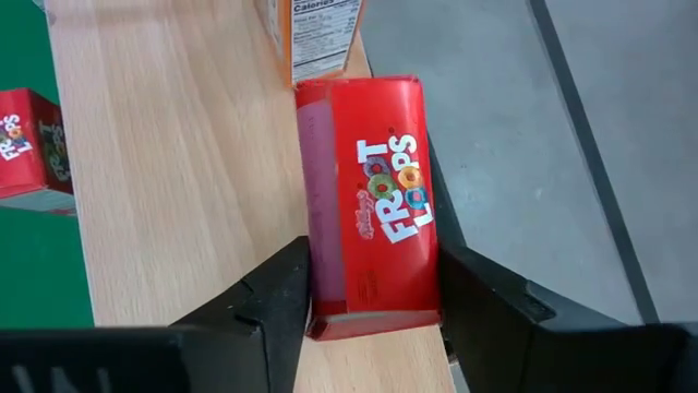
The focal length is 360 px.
Q1. Sideways adjustment for the red box seen at column 371, row 202? Reply in plain English.
A1. The off-center distance of the red box seen at column 371, row 202 from the gripper centerline is 0.4 centimetres to the left.

Q2. depth of the red box seen at column 371, row 202
Reply in plain English.
A2. The estimated depth of the red box seen at column 371, row 202 from the camera is 9.4 centimetres.

Q3. vertical gripper-frame offset to the red box seen at column 371, row 202? Reply in plain English.
A3. In the gripper's frame, the red box seen at column 371, row 202 sits relative to its pointing line, up or down, at 2.1 centimetres up.

